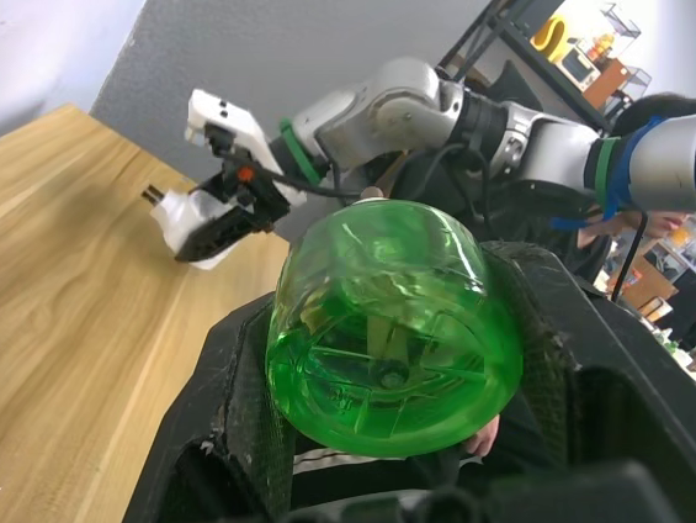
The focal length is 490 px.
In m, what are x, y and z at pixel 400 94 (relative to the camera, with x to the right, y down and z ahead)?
(0.039, -0.121, 0.350)

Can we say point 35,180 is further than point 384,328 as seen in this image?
Yes

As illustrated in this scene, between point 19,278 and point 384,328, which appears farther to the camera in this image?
point 19,278

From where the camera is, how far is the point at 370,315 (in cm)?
7.4

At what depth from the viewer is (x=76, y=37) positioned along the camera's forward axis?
542mm

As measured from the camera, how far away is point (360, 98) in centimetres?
37.1

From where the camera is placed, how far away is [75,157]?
0.45 m

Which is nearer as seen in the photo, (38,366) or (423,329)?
(423,329)

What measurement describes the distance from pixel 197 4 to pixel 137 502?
734mm

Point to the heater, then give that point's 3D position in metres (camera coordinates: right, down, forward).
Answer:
(194,225), at (-0.124, -0.029, 0.392)

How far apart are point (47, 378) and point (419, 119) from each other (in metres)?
0.30

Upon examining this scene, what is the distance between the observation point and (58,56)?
0.53 metres

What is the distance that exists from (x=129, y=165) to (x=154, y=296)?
0.581 ft

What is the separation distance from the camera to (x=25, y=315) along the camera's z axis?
0.31 meters

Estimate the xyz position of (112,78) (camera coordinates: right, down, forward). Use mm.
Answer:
(-340, -265, 693)

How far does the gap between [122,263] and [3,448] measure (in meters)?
0.17

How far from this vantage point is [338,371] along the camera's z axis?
0.08 metres

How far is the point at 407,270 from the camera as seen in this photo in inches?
2.89
